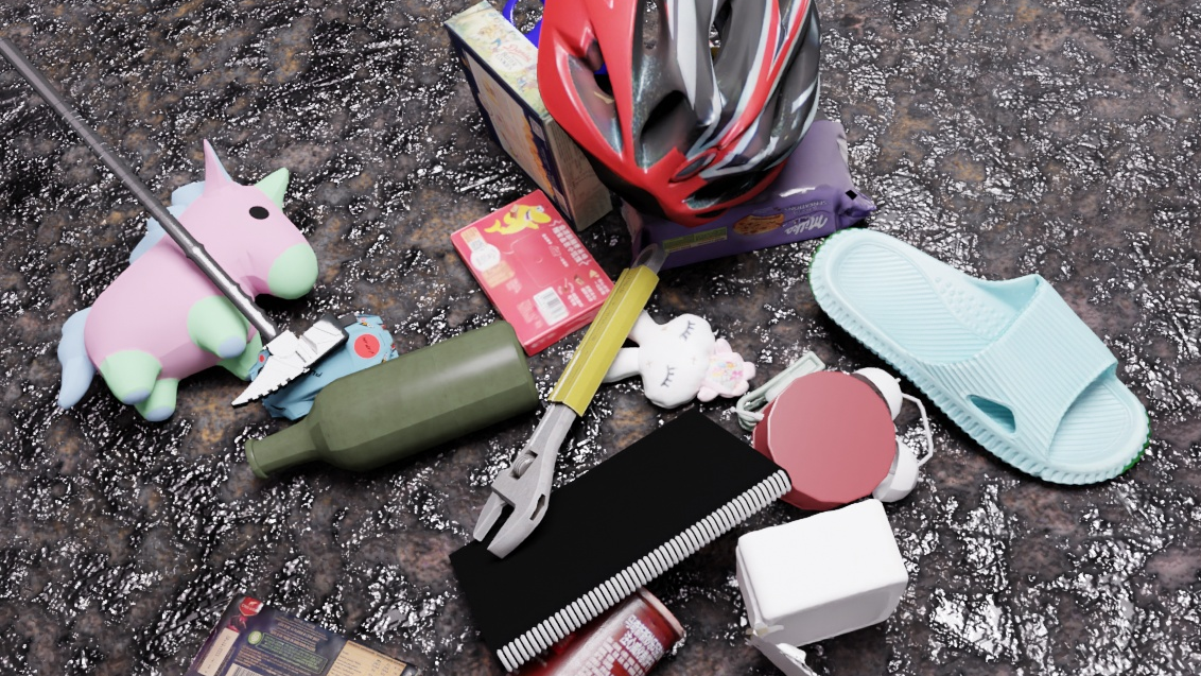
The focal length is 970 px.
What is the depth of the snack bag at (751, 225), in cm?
81.1
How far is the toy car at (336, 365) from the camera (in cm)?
74.8
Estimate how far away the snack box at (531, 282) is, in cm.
80.4
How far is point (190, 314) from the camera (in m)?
0.706
